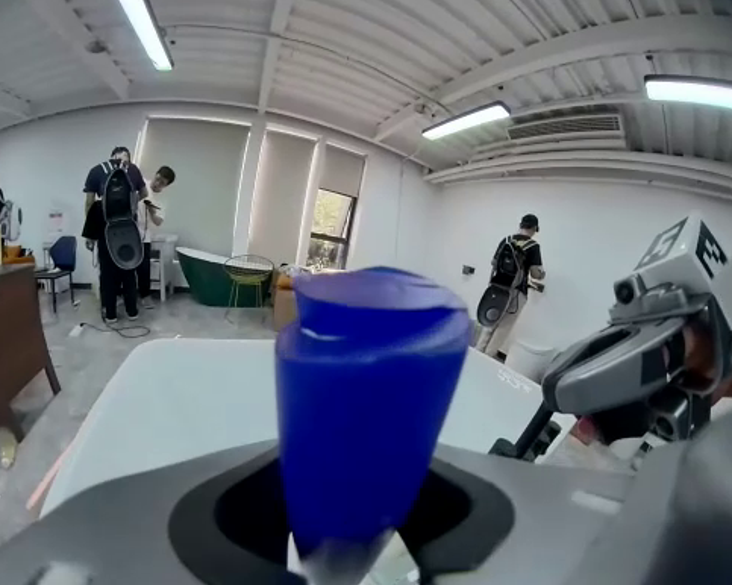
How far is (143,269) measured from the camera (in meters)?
2.006

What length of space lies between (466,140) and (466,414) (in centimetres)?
377.2

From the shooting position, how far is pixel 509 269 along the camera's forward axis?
2.230 m

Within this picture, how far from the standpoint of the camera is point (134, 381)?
0.384 meters

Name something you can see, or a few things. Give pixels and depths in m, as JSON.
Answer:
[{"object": "bottle", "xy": [370, 399], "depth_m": 0.054}, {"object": "bathtub", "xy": [208, 279], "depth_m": 2.344}]

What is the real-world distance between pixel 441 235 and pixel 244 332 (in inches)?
149.24

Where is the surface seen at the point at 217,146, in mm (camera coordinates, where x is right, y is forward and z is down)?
(-2054, 2688, -2202)

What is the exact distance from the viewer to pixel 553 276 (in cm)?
258.3

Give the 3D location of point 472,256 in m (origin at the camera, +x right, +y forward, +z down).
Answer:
(1.764, 3.708, -0.621)

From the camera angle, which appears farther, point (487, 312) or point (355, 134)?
point (355, 134)

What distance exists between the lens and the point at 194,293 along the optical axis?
2442 millimetres

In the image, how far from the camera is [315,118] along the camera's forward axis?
291.7 centimetres

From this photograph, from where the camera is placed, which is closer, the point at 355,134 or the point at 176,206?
the point at 176,206

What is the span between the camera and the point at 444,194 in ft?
14.208

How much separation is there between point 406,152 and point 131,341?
14.774 ft

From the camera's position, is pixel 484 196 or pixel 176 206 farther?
pixel 484 196

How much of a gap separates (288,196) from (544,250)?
374.2 centimetres

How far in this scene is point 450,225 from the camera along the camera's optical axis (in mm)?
4152
